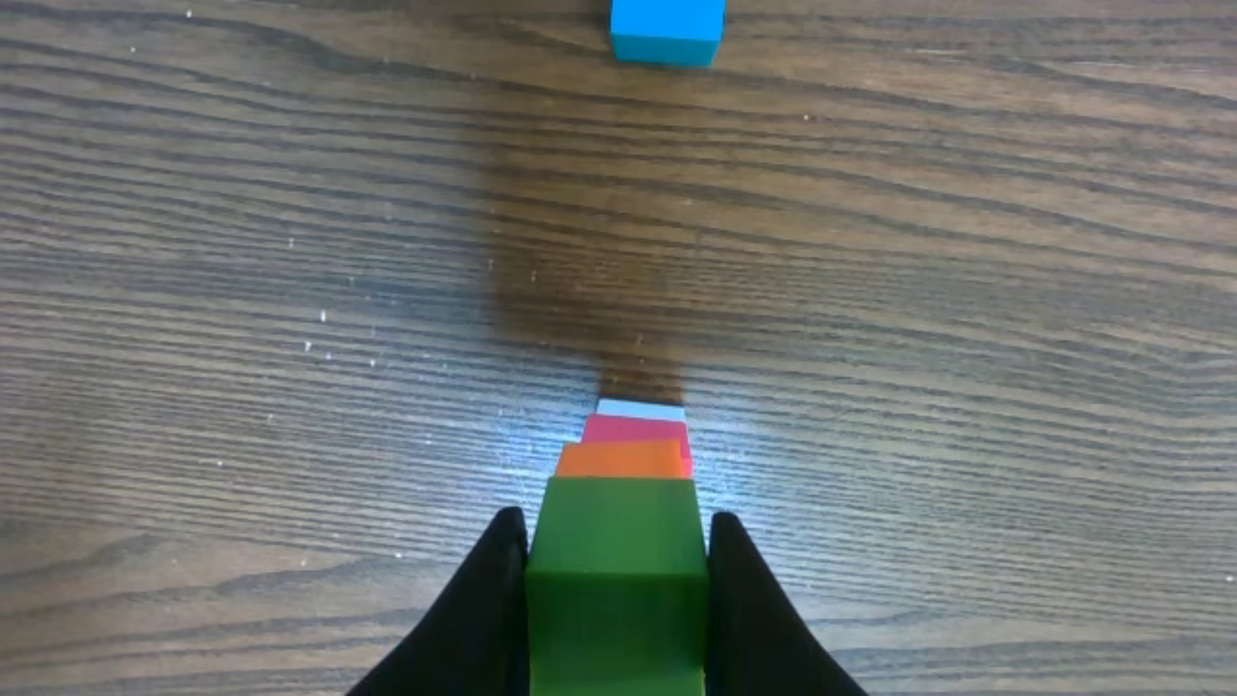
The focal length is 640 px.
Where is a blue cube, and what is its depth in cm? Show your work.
Location: (667, 29)
Edge pixels: (609, 33), (723, 33)
Size in the image = 723 − 609 = 114 px
True size ≈ 2.6 cm
Depth = focal length × true size / size in the image = 640 × 2.6 / 114 = 14.6 cm
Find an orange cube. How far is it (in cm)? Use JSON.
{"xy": [623, 459], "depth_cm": 11.6}
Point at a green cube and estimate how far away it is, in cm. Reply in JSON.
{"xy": [615, 582], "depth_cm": 8.0}
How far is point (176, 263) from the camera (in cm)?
18.8
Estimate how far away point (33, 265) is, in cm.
19.0
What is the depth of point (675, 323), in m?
0.18
